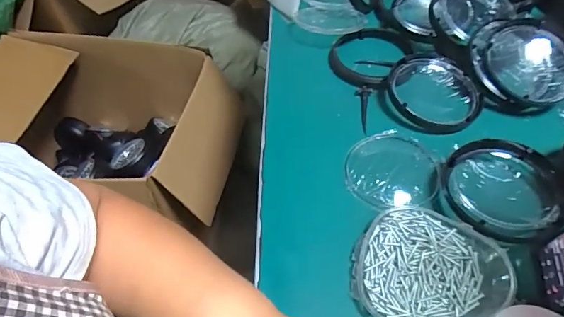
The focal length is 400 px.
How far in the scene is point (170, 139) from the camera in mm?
1193

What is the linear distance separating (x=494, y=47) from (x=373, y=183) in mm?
304

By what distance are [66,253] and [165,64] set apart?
96.6 centimetres

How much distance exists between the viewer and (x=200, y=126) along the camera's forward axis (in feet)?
3.928

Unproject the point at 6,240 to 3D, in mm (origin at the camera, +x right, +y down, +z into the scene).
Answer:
(-165, 50, 242)

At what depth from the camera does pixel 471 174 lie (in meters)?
0.502

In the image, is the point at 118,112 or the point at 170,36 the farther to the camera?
the point at 170,36

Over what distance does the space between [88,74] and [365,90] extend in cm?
99.0

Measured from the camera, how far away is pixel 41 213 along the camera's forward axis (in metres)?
0.286

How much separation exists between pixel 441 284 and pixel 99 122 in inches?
49.64

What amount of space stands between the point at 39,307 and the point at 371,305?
0.939ft

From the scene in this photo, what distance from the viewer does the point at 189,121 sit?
1.185 m

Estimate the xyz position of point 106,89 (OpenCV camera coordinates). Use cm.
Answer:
(-55.1, -21.5, 129.8)

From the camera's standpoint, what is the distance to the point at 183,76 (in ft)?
3.959

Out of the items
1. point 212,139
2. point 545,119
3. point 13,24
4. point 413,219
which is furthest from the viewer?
point 13,24

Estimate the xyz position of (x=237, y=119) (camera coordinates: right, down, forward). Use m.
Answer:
(-0.131, -0.114, 1.219)

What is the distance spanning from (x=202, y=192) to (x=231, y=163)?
0.121m

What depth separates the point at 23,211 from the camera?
0.273 meters

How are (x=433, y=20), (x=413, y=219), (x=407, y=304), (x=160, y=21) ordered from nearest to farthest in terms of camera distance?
1. (x=407, y=304)
2. (x=413, y=219)
3. (x=433, y=20)
4. (x=160, y=21)

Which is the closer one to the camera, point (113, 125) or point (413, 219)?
point (413, 219)

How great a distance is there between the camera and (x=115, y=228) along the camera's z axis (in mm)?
351

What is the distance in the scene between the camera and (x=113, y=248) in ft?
1.114

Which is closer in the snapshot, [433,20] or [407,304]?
[407,304]
